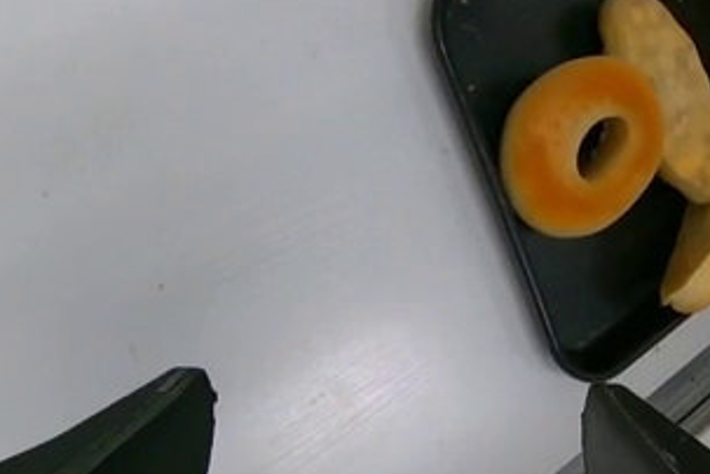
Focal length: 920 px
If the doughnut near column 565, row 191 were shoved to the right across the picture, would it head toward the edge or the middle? The edge.
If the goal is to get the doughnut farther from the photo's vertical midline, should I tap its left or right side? Left.
